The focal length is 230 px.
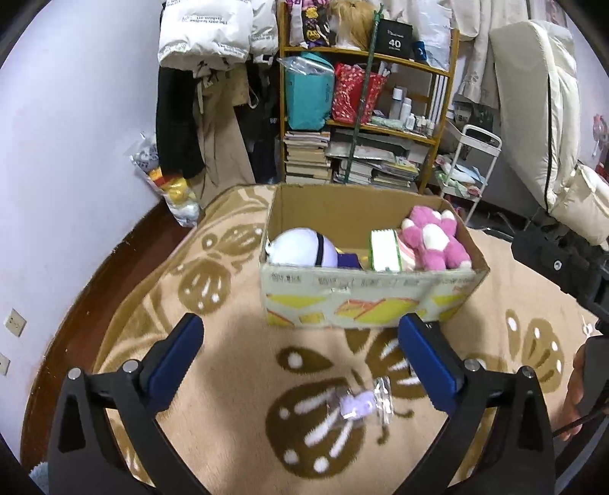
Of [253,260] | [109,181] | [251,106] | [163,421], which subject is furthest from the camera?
[251,106]

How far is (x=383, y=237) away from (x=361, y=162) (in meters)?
0.880

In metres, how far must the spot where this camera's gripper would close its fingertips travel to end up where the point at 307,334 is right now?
0.150

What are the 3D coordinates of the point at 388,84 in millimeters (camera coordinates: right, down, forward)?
(387, -722, 801)

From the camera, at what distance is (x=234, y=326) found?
0.904 ft

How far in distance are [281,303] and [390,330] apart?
148mm

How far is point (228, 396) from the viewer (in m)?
0.212

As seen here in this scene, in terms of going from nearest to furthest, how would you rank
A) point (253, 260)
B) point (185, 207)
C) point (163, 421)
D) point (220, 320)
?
1. point (163, 421)
2. point (220, 320)
3. point (253, 260)
4. point (185, 207)

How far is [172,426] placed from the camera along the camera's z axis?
0.579ft

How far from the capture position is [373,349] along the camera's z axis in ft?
0.829

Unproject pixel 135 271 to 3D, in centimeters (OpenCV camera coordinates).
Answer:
(-76.4, 10.7, 88.8)

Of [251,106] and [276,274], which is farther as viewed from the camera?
[251,106]

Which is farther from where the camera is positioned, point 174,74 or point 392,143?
point 392,143

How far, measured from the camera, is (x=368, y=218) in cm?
32.2

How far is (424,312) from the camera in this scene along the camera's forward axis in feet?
0.794

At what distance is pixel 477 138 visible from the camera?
62.1cm

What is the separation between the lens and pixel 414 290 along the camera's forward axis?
20.8 centimetres

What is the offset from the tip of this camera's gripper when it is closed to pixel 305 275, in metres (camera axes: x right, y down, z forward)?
(0.004, -0.012, 0.064)

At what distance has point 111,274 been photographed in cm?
81.4

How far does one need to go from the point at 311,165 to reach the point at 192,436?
1.038 metres

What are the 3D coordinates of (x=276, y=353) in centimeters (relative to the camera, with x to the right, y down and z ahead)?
(-2.8, 12.0, 24.9)

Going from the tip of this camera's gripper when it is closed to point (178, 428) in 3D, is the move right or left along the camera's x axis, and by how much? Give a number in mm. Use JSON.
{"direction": "left", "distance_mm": 136}

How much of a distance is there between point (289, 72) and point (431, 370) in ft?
3.130

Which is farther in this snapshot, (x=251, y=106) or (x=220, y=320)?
(x=251, y=106)

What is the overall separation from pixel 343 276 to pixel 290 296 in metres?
0.057

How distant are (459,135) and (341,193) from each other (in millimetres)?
720

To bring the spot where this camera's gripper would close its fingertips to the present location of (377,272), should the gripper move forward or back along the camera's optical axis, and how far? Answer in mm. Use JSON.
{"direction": "forward", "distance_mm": 58}
